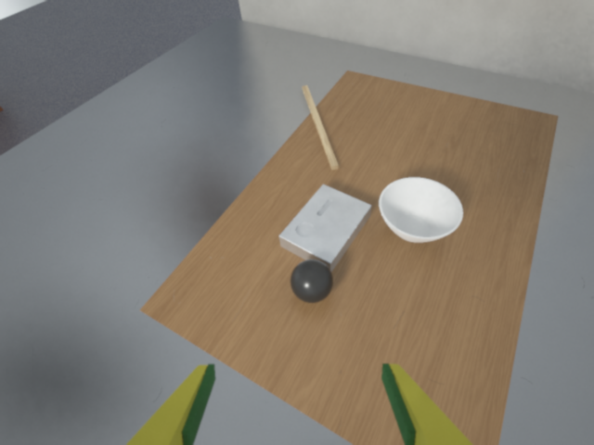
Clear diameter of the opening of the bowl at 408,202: 8.1 cm
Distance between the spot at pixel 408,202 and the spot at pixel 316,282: 15.9 cm
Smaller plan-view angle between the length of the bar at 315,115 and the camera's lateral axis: 79 degrees
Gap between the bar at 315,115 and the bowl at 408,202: 9.6 cm
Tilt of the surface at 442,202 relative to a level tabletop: 61 degrees
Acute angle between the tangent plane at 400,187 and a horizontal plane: 65 degrees
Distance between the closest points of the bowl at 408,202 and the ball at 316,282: 7.7 cm
